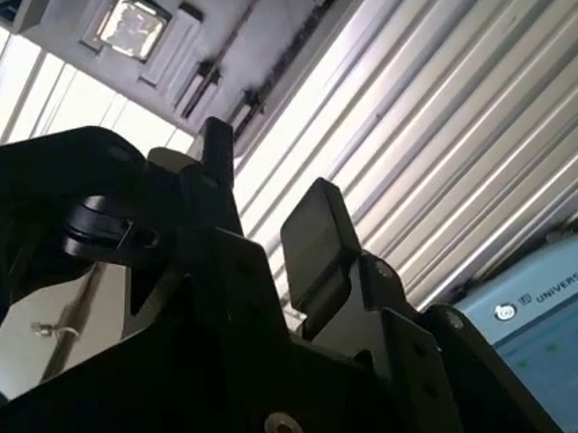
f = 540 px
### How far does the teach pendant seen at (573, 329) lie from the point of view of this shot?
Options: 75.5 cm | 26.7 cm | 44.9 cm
44.9 cm

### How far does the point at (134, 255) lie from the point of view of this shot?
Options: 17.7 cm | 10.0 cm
10.0 cm

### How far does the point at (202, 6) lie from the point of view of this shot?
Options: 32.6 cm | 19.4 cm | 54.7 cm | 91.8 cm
32.6 cm

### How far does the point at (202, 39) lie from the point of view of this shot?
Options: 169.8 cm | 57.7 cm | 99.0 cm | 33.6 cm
33.6 cm

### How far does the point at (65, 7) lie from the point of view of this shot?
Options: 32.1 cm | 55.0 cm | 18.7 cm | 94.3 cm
32.1 cm

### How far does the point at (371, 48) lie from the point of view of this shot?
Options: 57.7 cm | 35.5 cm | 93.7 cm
35.5 cm

